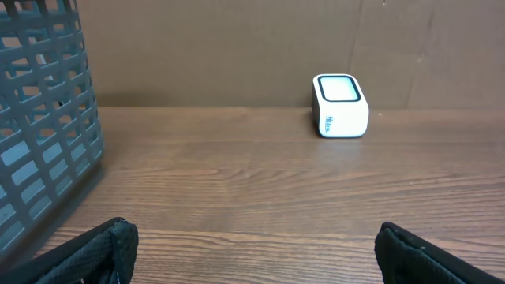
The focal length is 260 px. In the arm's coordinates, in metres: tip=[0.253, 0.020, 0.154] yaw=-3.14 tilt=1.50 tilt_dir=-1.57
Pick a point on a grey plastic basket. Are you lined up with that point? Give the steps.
Grey plastic basket: pixel (39, 118)
Spot straight below the gripper: below the image
Offset right in the image ≈ -0.226 m
Offset up in the image ≈ 0.178 m
Image right, in the arm's axes = (cos(yaw), sin(yaw)) = (cos(-3.14), sin(-3.14)) = (-1.000, -0.002)
Image up, in the arm's axes = (-sin(yaw), cos(yaw)) = (0.002, -1.000)
Move = offset right × image right + offset up × image up = -0.226 × (-1.000, -0.002) + 0.178 × (0.002, -1.000) = (0.226, -0.178) m
Target = tip + move = (0.253, 0.020) + (0.226, -0.178) = (0.479, -0.158) m
Length of the move = √(0.226² + (-0.178)²) = 0.288 m
Lined up (within 0.02 m)? 0.288 ≥ 0.02, so no
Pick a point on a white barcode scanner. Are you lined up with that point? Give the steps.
White barcode scanner: pixel (340, 106)
Spot straight below the gripper: below the image
Offset right in the image ≈ 0.156 m
Offset up in the image ≈ 0.368 m
Image right, in the arm's axes = (cos(yaw), sin(yaw)) = (cos(-3.14), sin(-3.14)) = (-1.000, -0.002)
Image up, in the arm's axes = (-sin(yaw), cos(yaw)) = (0.002, -1.000)
Move = offset right × image right + offset up × image up = 0.156 × (-1.000, -0.002) + 0.368 × (0.002, -1.000) = (-0.155, -0.368) m
Target = tip + move = (0.253, 0.020) + (-0.155, -0.368) = (0.098, -0.348) m
Length of the move = √((-0.155)² + (-0.368)²) = 0.399 m
Lined up (within 0.02 m)? 0.399 ≥ 0.02, so no
